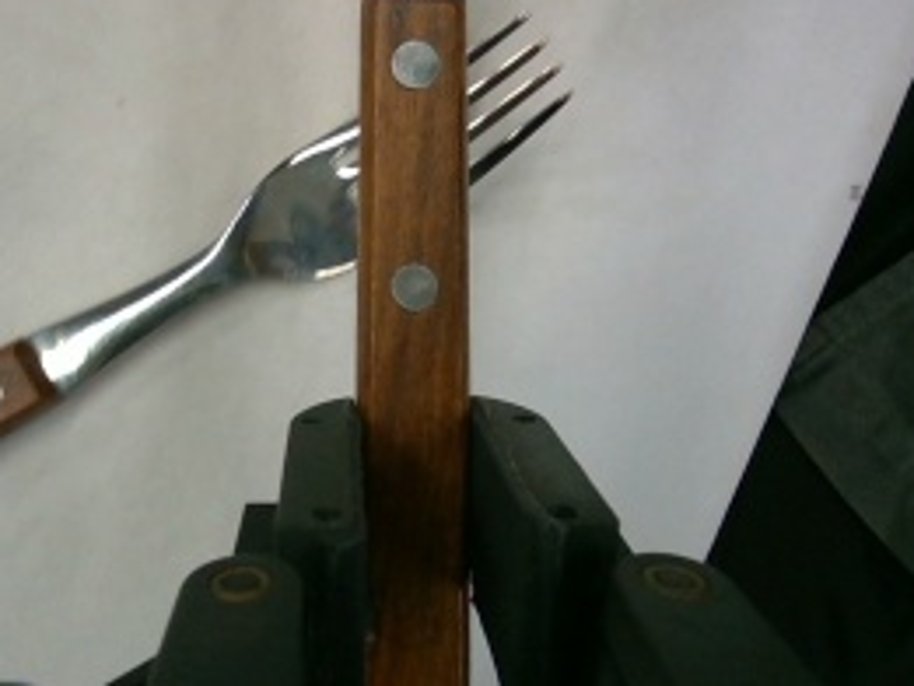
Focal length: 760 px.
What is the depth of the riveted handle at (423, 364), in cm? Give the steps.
Physical size ≈ 1.2 cm
Opposite edges: (358, 364), (467, 364)
Size in the image = 467 - 358 = 109 px
Distance = focal length · physical size / size in the image = 760 · 1.2 / 109 = 8.4 cm
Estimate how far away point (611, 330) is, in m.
0.154
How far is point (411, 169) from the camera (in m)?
0.083
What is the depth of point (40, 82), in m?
0.142
